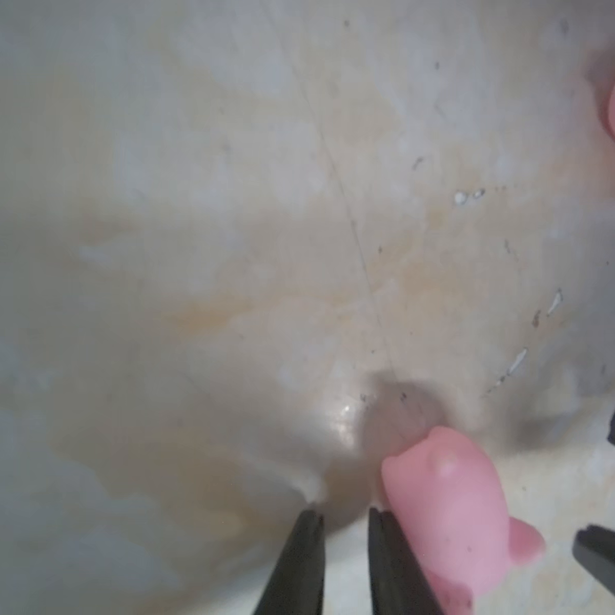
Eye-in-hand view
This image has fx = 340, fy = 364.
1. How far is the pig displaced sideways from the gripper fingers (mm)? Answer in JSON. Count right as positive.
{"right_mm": 26}
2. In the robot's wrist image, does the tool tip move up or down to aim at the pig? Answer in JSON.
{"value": "up"}
